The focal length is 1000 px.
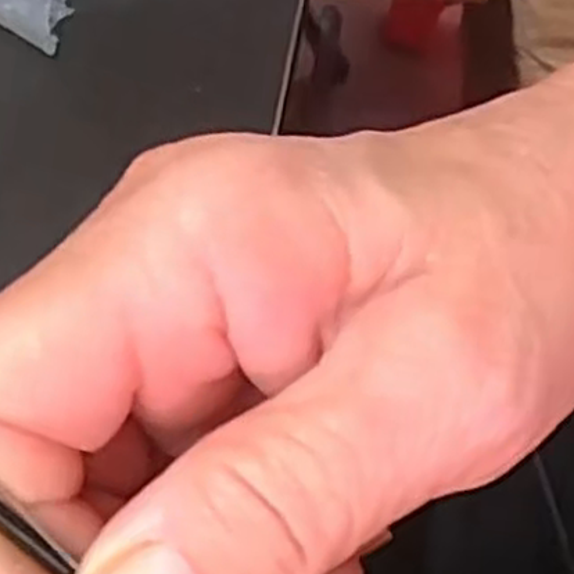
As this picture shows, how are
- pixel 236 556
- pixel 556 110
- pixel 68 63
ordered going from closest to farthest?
1. pixel 236 556
2. pixel 556 110
3. pixel 68 63

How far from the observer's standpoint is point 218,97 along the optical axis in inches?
14.99

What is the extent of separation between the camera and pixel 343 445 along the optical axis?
5.00 inches

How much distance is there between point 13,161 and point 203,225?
26.7cm

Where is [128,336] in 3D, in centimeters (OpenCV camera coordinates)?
(-2.0, 0.6, 12.7)

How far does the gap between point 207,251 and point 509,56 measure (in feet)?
2.553

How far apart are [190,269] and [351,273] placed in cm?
2.2

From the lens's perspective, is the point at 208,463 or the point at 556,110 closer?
the point at 208,463

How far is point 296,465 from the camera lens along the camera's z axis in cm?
12.7

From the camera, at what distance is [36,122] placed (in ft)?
1.219

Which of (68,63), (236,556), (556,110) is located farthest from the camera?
(68,63)

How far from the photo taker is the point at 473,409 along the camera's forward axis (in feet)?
0.422

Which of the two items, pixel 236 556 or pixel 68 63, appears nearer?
pixel 236 556

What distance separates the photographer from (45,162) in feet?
1.237

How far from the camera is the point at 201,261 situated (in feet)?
0.420

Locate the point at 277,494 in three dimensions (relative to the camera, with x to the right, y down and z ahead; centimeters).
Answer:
(-0.1, 2.6, 12.6)

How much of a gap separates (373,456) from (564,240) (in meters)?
0.044

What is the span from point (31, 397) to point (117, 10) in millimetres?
257

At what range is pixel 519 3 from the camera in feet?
2.645

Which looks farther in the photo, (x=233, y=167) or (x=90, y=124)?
(x=90, y=124)

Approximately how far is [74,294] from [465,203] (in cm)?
5.6

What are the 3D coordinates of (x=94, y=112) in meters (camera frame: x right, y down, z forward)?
(-0.073, -0.066, 0.373)

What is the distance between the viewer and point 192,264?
0.128 metres
